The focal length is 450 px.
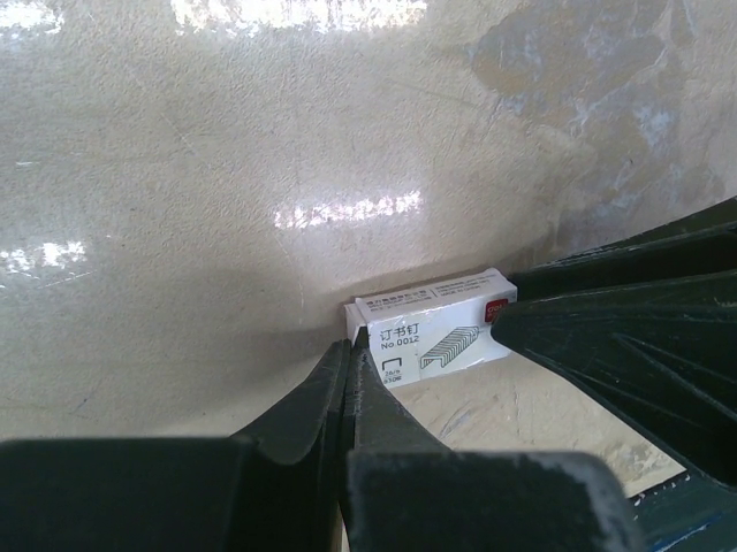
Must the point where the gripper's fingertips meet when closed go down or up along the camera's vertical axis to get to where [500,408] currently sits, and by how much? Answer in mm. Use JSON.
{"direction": "down", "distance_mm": 36}

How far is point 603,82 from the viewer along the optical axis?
161 millimetres

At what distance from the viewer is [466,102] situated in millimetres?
144

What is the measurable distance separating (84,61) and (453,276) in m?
0.127

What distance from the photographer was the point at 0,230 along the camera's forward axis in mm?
109

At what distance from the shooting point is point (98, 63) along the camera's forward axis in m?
0.104

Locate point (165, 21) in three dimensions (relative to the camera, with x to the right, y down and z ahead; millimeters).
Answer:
(-50, -62, 106)

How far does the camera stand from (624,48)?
0.159m

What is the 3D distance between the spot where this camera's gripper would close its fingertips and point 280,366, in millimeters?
26

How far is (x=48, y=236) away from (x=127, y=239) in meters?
0.018

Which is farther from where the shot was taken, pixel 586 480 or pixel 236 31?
pixel 236 31

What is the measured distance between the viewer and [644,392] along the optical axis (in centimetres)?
13.4

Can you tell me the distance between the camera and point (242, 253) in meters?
0.135

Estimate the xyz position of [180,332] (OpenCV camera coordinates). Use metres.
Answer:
(-0.060, 0.016, 0.137)

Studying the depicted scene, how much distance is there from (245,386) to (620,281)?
0.128 m

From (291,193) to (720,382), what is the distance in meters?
0.129

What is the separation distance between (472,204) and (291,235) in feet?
0.214

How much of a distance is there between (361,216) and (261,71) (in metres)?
0.051

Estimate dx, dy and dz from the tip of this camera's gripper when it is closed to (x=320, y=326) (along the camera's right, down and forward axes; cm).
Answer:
(-1.1, -0.8, 0.6)

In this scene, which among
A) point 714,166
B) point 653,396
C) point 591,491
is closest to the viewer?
point 591,491

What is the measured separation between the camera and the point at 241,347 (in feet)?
0.479

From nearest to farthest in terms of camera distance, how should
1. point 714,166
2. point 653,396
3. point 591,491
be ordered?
point 591,491 → point 653,396 → point 714,166

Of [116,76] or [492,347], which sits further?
[492,347]

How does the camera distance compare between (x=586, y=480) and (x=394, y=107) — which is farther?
(x=394, y=107)

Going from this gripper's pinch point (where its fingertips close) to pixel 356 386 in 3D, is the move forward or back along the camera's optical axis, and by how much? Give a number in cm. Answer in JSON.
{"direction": "back", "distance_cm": 4.5}

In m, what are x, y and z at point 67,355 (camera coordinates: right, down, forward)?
(-0.088, 0.022, 0.126)

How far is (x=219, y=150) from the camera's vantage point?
0.121 m
